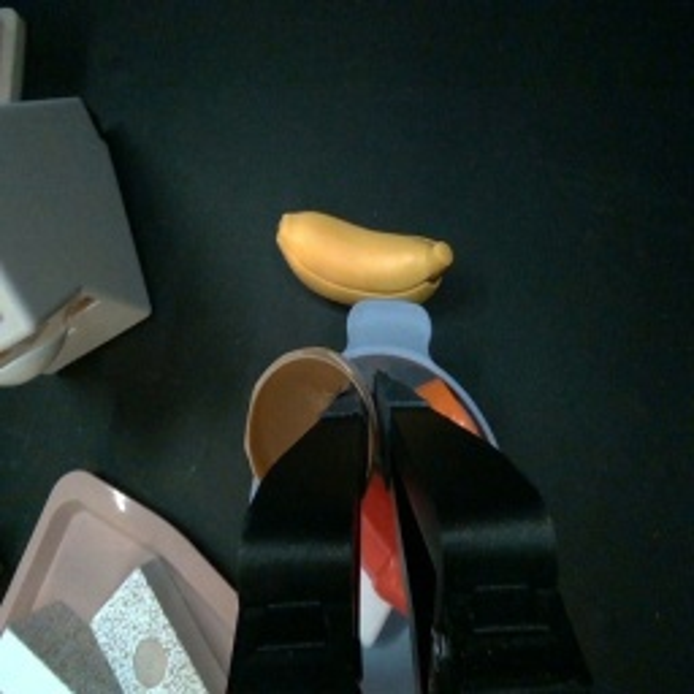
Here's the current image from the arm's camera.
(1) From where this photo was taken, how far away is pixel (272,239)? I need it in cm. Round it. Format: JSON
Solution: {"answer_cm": 27}
